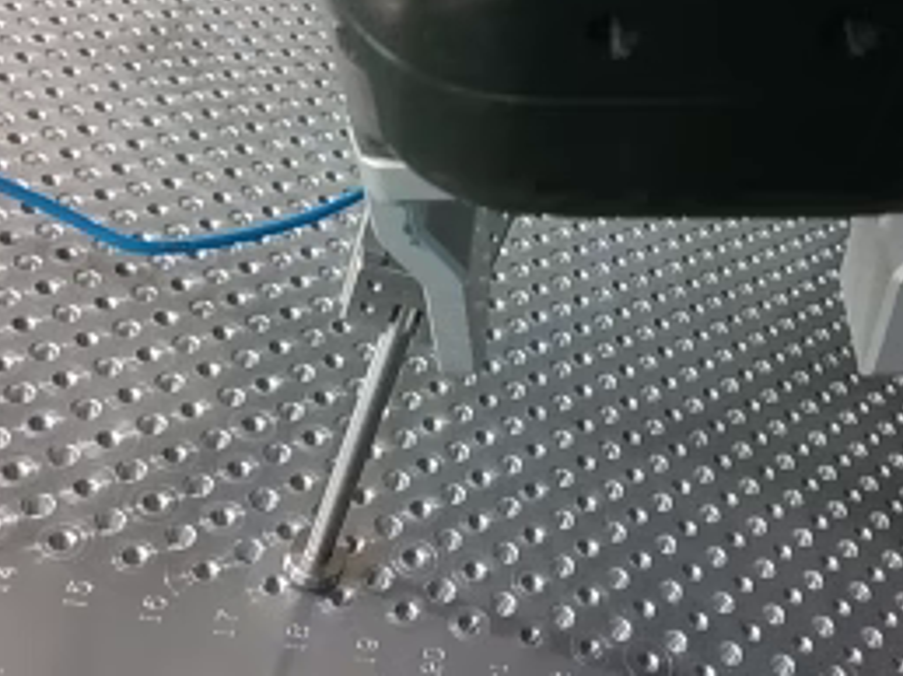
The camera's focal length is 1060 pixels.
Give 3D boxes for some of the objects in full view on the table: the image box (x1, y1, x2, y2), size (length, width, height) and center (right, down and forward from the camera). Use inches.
metal post: [287, 308, 420, 588]; [0.5, 0.4, 4.2]; [-1.1, 1.3, 11.9] in

